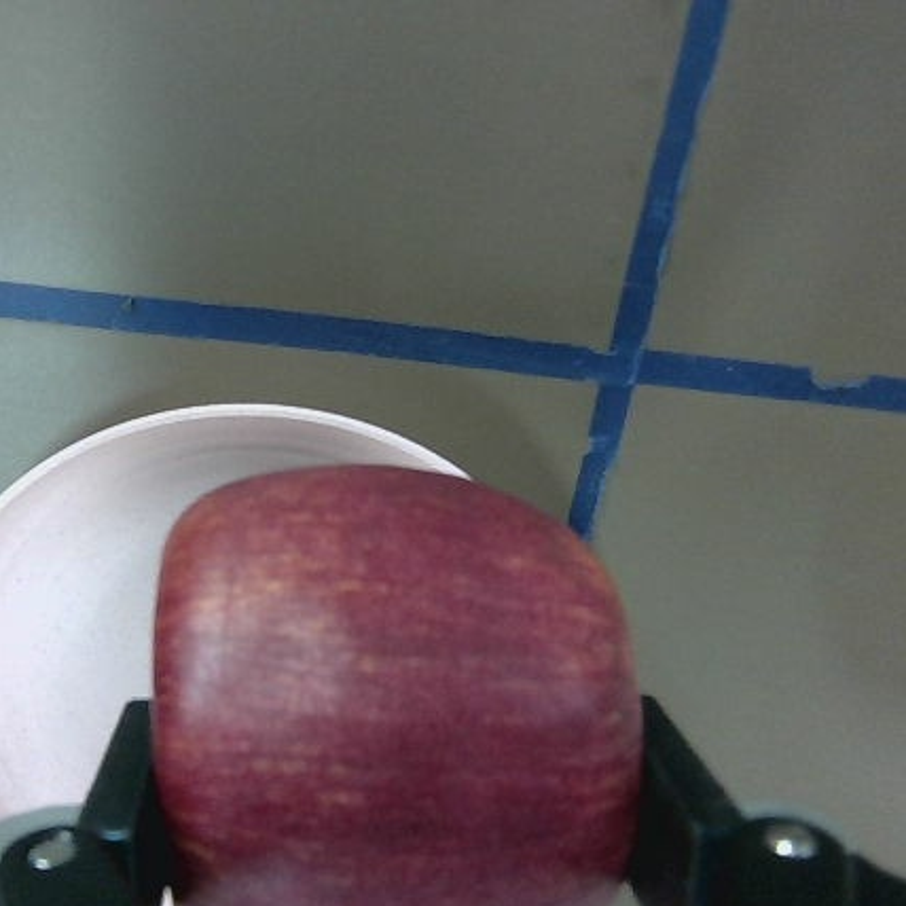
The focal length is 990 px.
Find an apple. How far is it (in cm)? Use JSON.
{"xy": [396, 708], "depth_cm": 12.0}
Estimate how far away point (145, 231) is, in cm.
26.5
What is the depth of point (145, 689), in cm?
30.8
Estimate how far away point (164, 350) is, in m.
0.277
